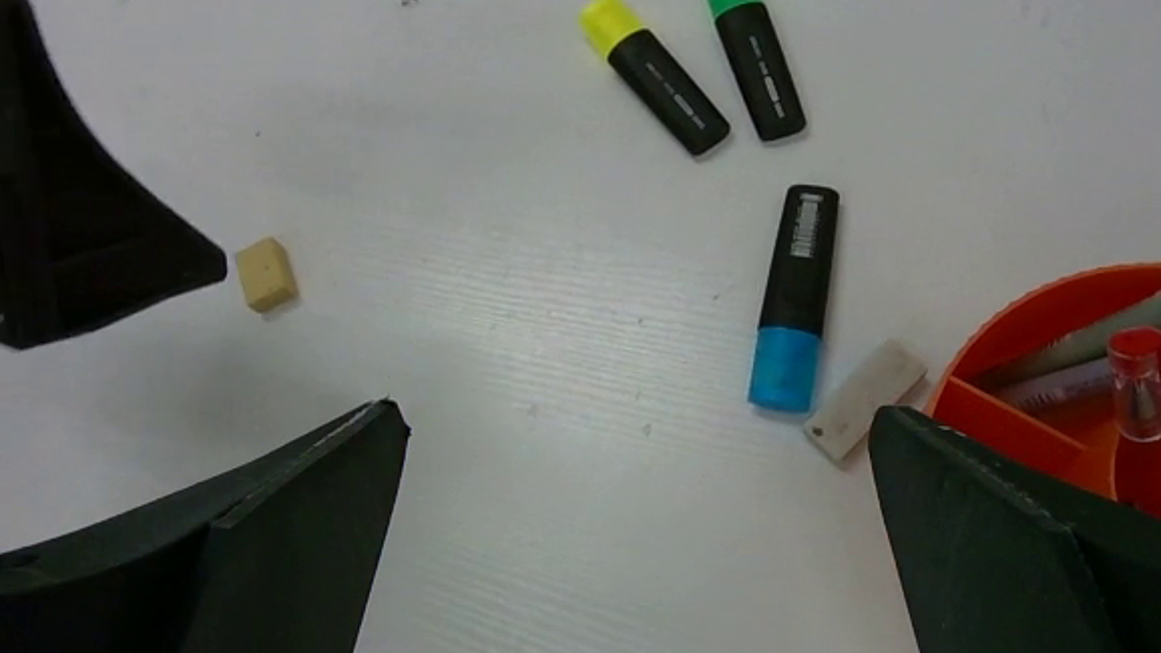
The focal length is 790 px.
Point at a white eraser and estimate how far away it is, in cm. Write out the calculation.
Location: (890, 372)
Opposite edges: (817, 446), (908, 353)
Apparent size = sqrt((908 - 817)^2 + (446 - 353)^2) = 130 px
Physical size: about 5.4 cm
Distance from the camera = focal length * physical size / apparent size = 790 * 5.4 / 130 = 32.8 cm
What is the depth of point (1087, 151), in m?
0.355
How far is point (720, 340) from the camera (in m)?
0.352
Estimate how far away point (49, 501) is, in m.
0.380
